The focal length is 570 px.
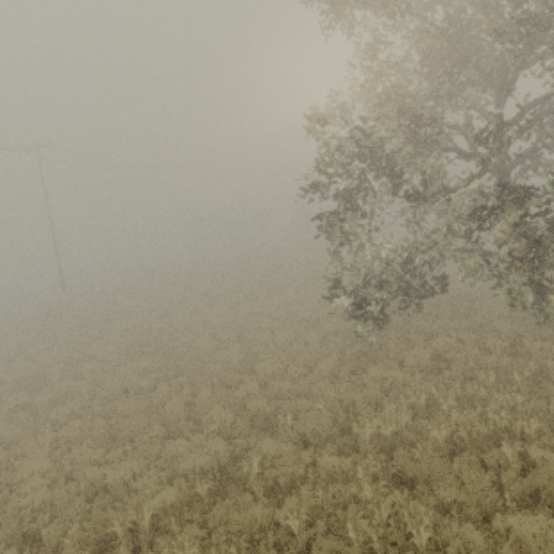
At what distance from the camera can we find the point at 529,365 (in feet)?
40.9

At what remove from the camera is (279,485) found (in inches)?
438

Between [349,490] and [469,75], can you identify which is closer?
[349,490]

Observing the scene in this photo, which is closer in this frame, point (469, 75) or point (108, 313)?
point (469, 75)

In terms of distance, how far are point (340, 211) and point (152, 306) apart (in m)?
18.2

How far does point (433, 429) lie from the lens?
10.7 m

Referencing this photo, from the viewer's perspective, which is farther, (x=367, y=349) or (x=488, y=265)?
(x=367, y=349)

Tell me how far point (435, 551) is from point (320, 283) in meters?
20.1

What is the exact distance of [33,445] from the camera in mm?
14901

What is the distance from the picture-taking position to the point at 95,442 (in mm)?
14092

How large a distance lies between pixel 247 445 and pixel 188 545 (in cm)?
381

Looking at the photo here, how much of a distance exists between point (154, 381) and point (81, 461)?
14.0ft

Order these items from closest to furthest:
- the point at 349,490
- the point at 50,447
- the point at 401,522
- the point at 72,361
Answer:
the point at 401,522, the point at 349,490, the point at 50,447, the point at 72,361

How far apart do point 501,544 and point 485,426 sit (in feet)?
9.02

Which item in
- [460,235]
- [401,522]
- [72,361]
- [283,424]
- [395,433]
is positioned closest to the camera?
[401,522]

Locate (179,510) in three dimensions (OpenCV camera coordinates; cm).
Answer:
(-171, 398, 1077)

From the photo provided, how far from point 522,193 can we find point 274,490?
7141mm

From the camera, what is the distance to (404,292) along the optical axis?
53.2 feet

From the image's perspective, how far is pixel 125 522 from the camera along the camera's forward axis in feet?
32.7

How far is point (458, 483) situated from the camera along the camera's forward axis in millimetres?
9268
